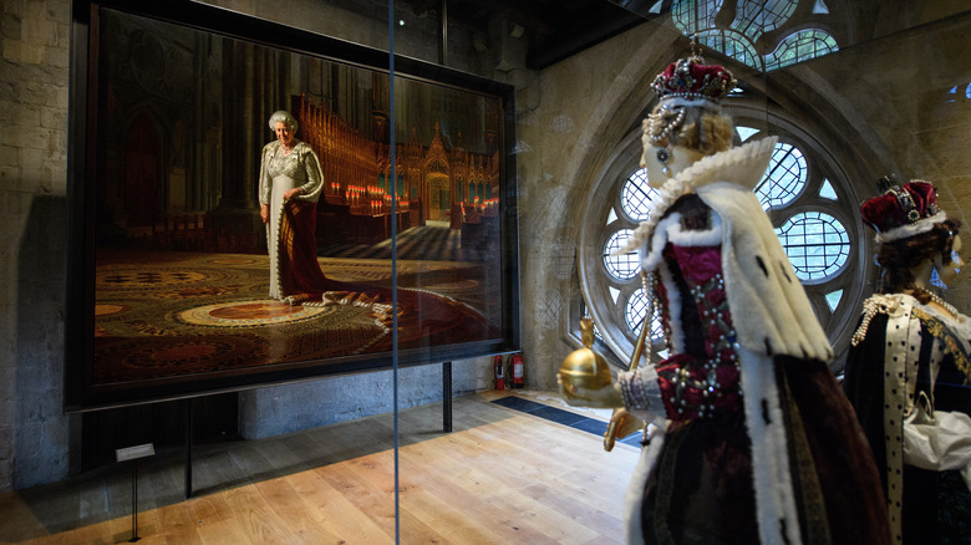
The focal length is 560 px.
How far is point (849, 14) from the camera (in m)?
0.72
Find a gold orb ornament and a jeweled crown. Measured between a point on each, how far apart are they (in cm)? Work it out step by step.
Gold orb ornament: pixel (585, 363), depth ~ 45.3 cm
Jeweled crown: pixel (694, 81), depth ~ 48.4 cm
Difference in the image plane ~ 25.8 cm
Depth difference = 48.4 - 45.3 = 3.1 cm
Total distance = sqrt(difference in the image plane**2 + depth difference**2) = sqrt(25.8**2 + 3.1**2) = 26.0 cm
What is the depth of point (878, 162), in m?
0.68
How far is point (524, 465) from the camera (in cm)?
71.9
